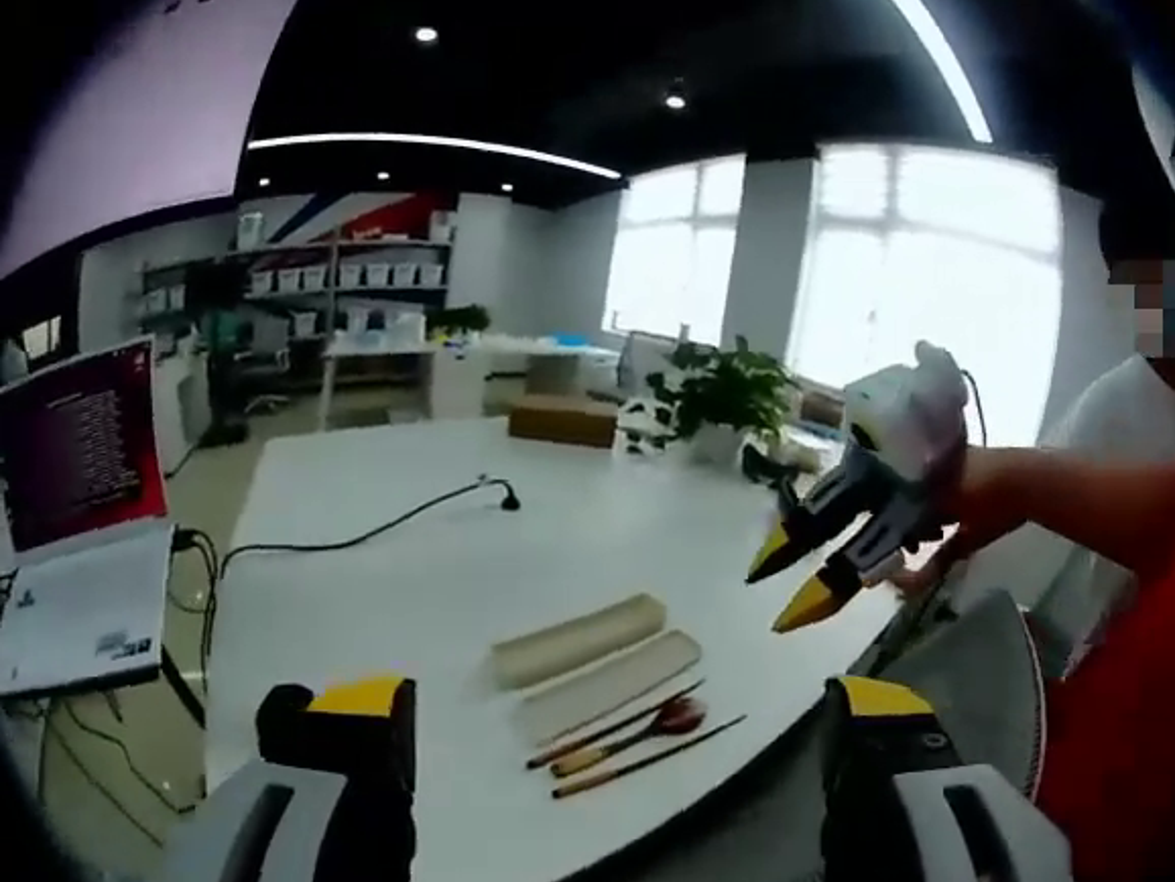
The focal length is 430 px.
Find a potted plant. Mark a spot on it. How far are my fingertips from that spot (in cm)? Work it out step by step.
Where the fingertips would meet: at (627, 652), depth ≈ 12.4 cm
Potted plant: at (720, 395), depth ≈ 115.9 cm
Ahead = object depth - fingertip depth = 115.9 - 12.4 = 103.5 cm
Right of the fingertips ≈ 23.6 cm
Down from the fingertips ≈ -30.4 cm
Straight-line distance = √(ahead² + right² + down²) = √(103.5² + 23.6² + (-30.4)²) = 110.4 cm
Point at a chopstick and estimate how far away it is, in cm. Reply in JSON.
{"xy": [562, 791], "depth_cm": 30.5}
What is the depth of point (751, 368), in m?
1.144
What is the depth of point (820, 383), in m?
2.716
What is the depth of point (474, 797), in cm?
27.9
